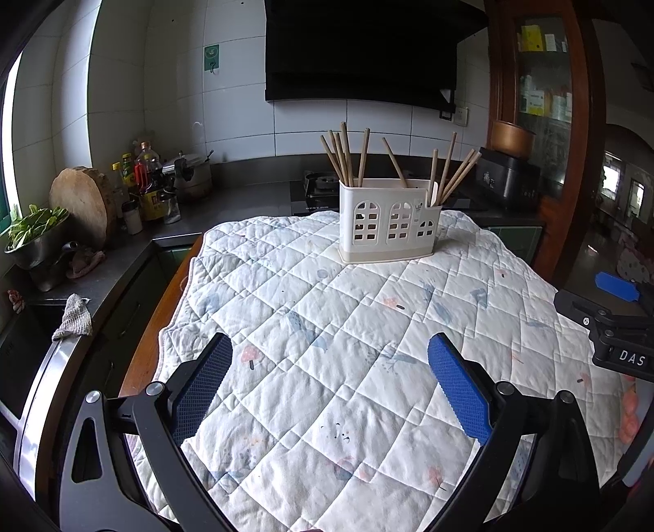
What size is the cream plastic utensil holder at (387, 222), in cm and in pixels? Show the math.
Physical size ≈ 15.8 cm
Opposite edges: (389, 260), (390, 178)
Size in the image = √((390 - 389)² + (260 - 178)²) = 82 px
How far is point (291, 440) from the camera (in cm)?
19.7
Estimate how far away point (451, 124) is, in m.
1.08
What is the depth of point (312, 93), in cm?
88.6
